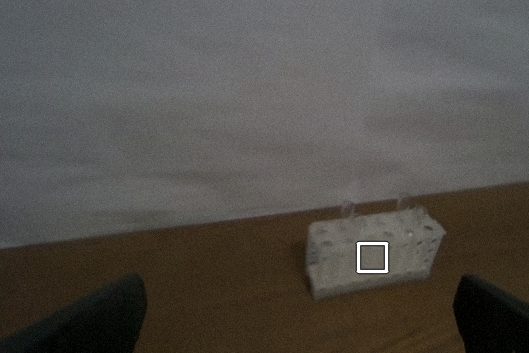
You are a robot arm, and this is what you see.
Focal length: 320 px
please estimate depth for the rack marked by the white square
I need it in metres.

0.430 m.

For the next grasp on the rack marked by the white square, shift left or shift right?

Right.

